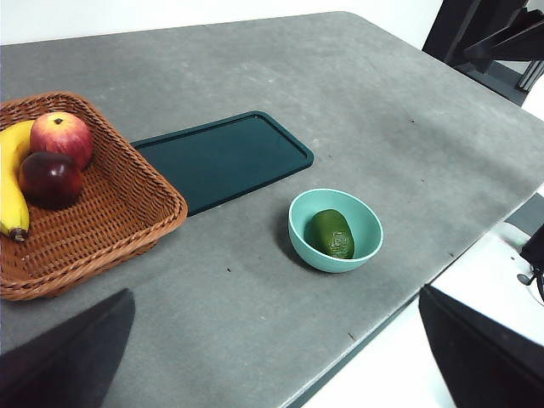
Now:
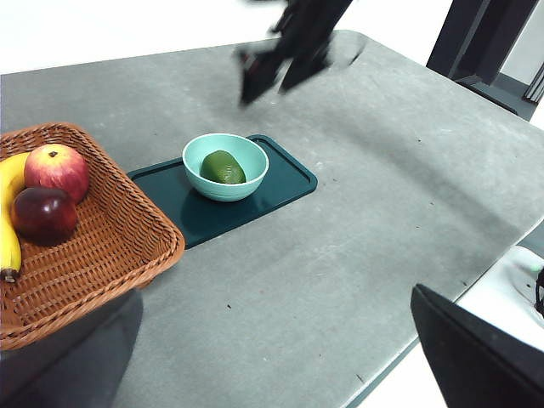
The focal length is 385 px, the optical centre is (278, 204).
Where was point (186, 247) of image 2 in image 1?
[188, 214]
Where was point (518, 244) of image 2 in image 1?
[504, 220]
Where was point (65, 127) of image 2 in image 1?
[69, 96]
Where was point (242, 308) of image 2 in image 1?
[242, 271]
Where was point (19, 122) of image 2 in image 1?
[20, 93]
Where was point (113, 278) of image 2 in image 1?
[119, 239]
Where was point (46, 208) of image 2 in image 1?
[53, 172]
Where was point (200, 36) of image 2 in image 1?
[198, 12]
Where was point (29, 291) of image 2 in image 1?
[37, 251]
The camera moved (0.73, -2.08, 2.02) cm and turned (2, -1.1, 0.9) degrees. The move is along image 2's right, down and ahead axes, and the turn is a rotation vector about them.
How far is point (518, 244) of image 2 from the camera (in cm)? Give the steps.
Match in image 1: (504, 220)
Lens distortion: small
Without the rotation = (504, 220) rotated by (-2, 1.1, -0.9) degrees = (515, 230)
Shift in y = 230 − 244 = -14 px
Pixels from centre = 230 − 204 = 26 px
Depth = (focal length × move down − pixels from centre × move ahead) ÷ shift = (385 × (-2.08) − 26 × 2.02) ÷ (-14) = (-800.8 − 52.52) ÷ (-14) = -853.32 ÷ (-14) = 61.0 cm
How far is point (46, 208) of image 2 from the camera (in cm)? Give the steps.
Match in image 1: (53, 172)
Lens distortion: small
Without the rotation = (53, 172) rotated by (-2, 1.1, -0.9) degrees = (63, 189)
Shift in y = 189 − 208 = -19 px
Pixels from centre = 189 − 204 = -15 px
Depth = (focal length × move down − pixels from centre × move ahead) ÷ shift = (385 × (-2.08) − (-15) × 2.02) ÷ (-19) = (-800.8 − (-30.3)) ÷ (-19) = -770.5 ÷ (-19) = 40.6 cm
